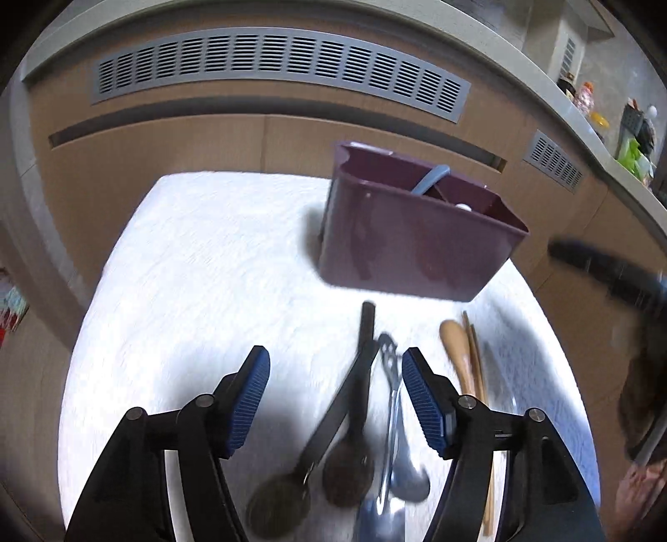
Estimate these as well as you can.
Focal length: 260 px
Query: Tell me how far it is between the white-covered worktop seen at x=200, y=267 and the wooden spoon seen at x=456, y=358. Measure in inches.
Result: about 9.5 inches
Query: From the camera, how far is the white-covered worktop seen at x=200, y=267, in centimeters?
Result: about 21.0 centimeters
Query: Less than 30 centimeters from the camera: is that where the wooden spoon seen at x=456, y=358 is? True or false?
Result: true
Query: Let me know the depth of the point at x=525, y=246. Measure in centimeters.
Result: about 57.4 centimeters
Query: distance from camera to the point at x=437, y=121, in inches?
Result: about 12.6 inches
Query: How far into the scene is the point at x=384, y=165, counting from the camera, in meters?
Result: about 0.215 meters
